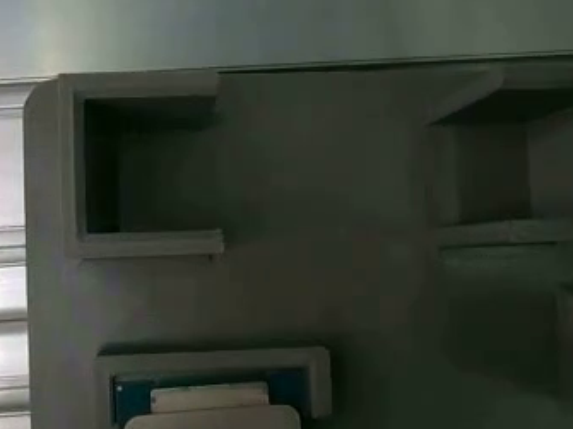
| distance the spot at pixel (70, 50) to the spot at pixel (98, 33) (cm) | 1 |
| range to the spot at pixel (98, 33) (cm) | 18 |
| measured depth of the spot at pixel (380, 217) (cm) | 19 |
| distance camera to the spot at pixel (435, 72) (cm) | 19 |
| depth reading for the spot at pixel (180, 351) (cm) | 17 |
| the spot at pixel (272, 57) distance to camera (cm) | 19 |
